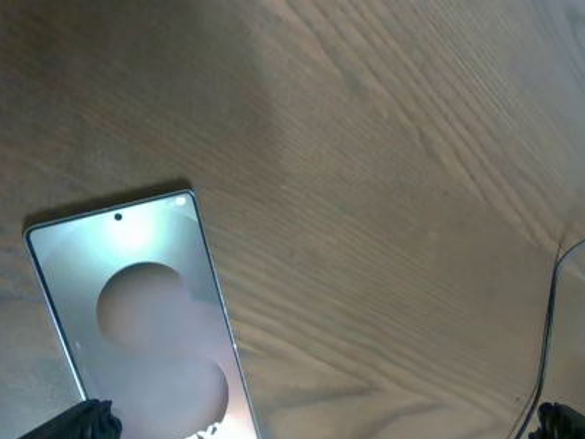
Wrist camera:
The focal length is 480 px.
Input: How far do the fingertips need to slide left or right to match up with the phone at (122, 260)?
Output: 101 mm left
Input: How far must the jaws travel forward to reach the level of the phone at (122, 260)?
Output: 129 mm
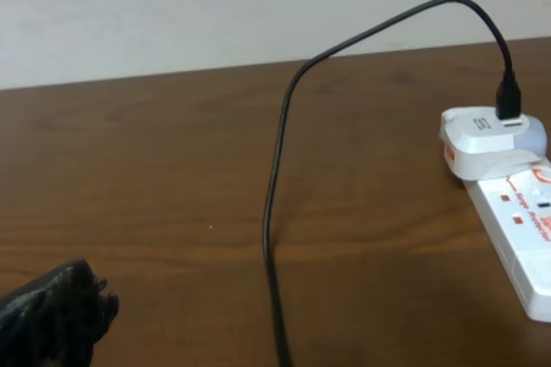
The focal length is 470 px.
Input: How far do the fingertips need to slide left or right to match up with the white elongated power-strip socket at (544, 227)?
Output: 138 mm right
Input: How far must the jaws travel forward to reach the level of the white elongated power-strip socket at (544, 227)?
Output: 170 mm
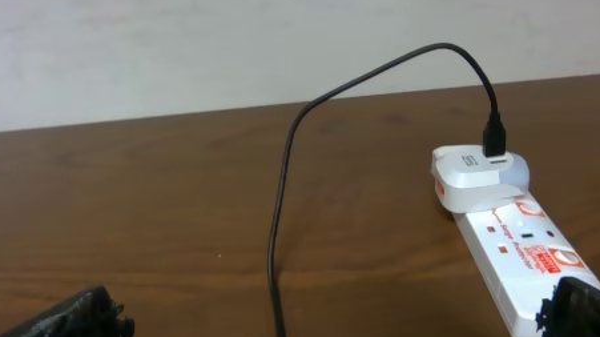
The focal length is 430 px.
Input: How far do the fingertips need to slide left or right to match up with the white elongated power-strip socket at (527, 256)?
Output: 138 mm right
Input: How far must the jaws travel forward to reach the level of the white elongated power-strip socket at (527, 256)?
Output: 170 mm
